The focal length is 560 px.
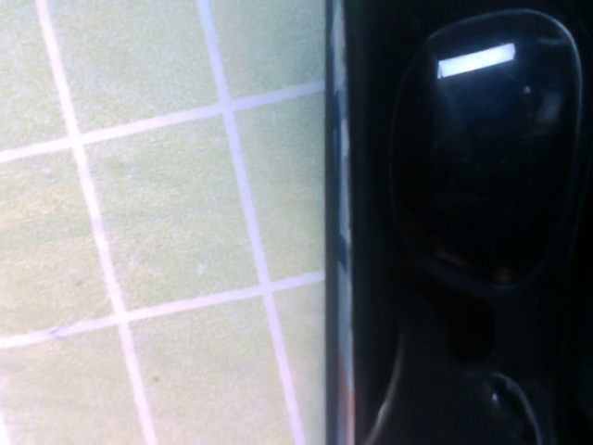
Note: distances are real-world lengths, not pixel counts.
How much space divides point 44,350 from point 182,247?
0.151ft

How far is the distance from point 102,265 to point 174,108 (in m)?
0.045

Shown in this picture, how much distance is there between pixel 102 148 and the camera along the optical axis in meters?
0.144

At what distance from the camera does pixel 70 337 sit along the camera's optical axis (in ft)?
0.491

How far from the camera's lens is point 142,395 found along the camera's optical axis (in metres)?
0.151

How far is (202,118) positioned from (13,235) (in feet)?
0.190

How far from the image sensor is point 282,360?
5.89 inches

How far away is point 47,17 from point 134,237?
5.9cm

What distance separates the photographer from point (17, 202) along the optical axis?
0.478 feet

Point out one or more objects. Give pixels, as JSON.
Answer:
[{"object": "glasses", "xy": [481, 158]}]

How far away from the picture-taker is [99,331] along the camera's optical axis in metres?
0.149

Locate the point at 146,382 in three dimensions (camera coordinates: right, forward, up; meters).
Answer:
(-0.039, 0.151, -0.039)

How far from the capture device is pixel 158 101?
143 millimetres

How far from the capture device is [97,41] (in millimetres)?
141

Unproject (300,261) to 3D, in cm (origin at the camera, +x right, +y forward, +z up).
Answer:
(0.2, 14.7, -0.7)
